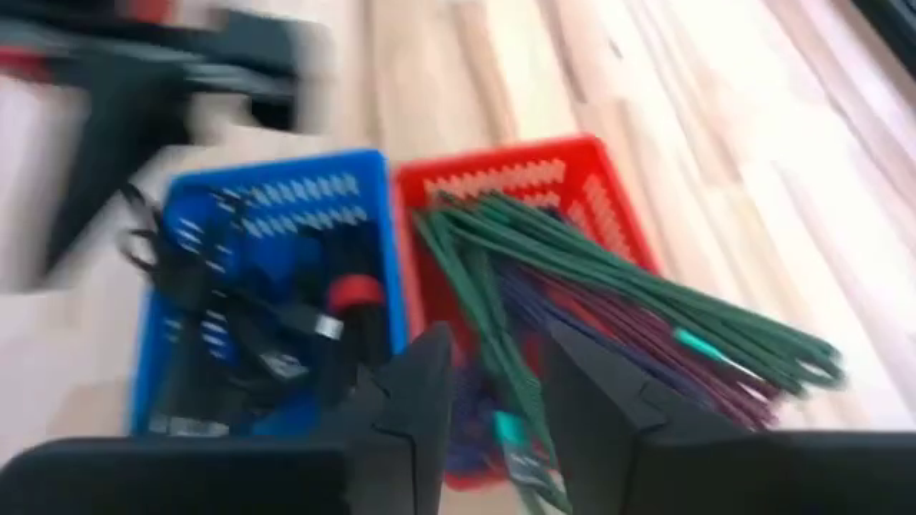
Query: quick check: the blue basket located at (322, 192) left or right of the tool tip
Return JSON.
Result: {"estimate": "left"}
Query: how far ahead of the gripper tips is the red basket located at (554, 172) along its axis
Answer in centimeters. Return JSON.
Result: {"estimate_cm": 16}
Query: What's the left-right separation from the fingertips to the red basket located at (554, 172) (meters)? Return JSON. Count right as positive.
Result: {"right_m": 0.04}
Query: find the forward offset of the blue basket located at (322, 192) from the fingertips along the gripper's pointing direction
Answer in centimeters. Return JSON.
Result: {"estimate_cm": 15}
